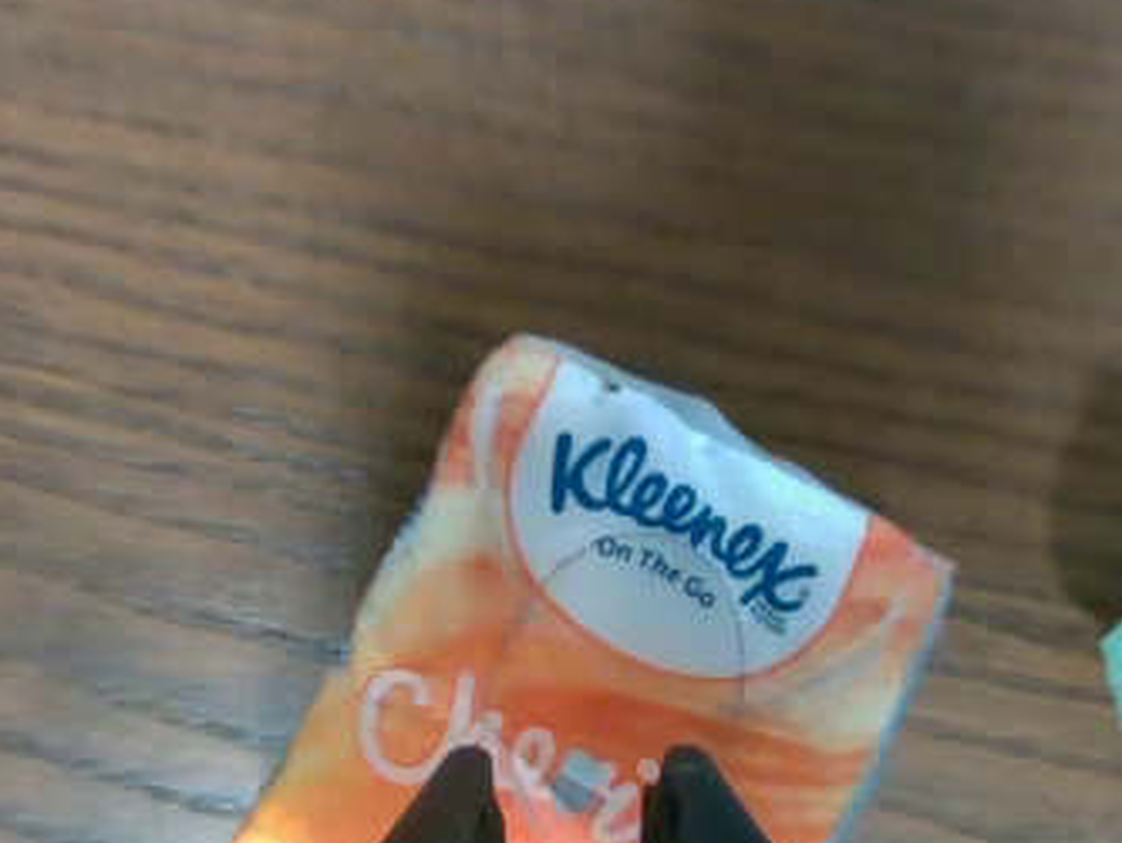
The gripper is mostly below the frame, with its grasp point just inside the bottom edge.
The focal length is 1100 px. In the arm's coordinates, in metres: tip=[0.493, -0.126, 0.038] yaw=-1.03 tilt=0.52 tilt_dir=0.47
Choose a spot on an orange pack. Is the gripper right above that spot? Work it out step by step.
Orange pack: at (641, 595)
Spot straight below the gripper: (547, 763)
Offset right in the picture ≈ 0.010 m
Offset up in the picture ≈ 0.016 m
Picture right, in the arm's axes = (cos(yaw), sin(yaw)) = (cos(-1.03), sin(-1.03)) = (0.515, -0.857)
Picture up, in the arm's axes = (-sin(yaw), cos(yaw)) = (0.857, 0.515)
Move = offset right × picture right + offset up × picture up = 0.010 × (0.515, -0.857) + 0.016 × (0.857, 0.515) = (0.019, 0.000) m
Target = tip + move = (0.493, -0.126) + (0.019, 0.000) = (0.512, -0.126) m
Distance to move = √(0.019² + 0.000²) = 0.019 m
Lined up (within 0.02 m)? 0.019 < 0.02, so yes
